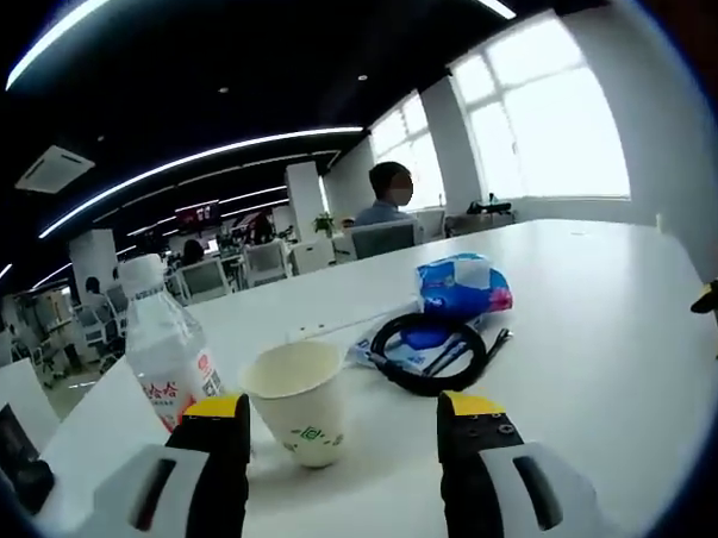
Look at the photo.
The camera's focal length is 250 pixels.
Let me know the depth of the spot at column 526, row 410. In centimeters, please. 15.6 centimeters or so.
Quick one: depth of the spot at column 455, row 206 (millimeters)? Around 3400 millimeters.
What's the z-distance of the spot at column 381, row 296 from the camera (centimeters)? Looks like 54.9 centimeters.
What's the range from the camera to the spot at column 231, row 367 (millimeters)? It's about 334 millimeters away.
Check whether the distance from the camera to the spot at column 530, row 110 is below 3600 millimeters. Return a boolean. true
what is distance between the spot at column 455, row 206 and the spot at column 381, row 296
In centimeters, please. Roughly 330.1 centimeters in a straight line.
